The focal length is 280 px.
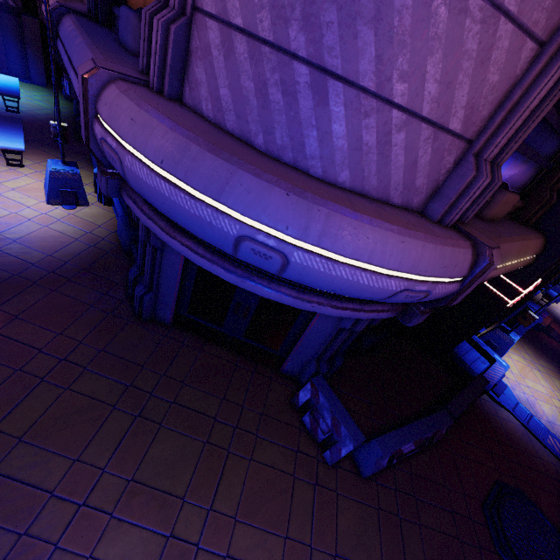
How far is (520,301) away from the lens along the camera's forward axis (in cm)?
1447

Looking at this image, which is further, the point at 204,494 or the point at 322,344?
the point at 322,344

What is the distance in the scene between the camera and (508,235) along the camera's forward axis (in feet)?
17.2

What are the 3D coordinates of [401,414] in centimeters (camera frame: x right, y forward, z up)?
(313, 722, -346)

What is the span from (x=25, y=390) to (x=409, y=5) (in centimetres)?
734

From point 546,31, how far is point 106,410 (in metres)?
7.81

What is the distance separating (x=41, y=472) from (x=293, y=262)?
4802 mm

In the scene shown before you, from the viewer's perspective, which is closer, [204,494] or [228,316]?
[204,494]

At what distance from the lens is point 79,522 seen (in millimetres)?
3855

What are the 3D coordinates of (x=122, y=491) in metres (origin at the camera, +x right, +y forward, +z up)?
(-2.40, 4.25, -3.20)

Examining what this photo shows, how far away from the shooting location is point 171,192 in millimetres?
3172

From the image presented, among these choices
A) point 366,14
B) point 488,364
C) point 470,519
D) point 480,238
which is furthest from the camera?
point 488,364

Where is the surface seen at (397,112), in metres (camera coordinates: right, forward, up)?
(1.30, 3.09, 1.85)

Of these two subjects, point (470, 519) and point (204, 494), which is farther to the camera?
point (470, 519)

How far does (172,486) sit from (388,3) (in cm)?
673

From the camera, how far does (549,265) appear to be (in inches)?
279

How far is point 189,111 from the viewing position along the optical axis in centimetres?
366

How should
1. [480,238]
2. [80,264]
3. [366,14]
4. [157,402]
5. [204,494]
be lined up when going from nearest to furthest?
[366,14] < [480,238] < [204,494] < [157,402] < [80,264]

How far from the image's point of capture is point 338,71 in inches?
114

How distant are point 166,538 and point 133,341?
11.5 ft

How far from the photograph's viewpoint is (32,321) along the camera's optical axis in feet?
18.5

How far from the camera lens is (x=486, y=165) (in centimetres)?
361

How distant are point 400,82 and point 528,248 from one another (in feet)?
17.6
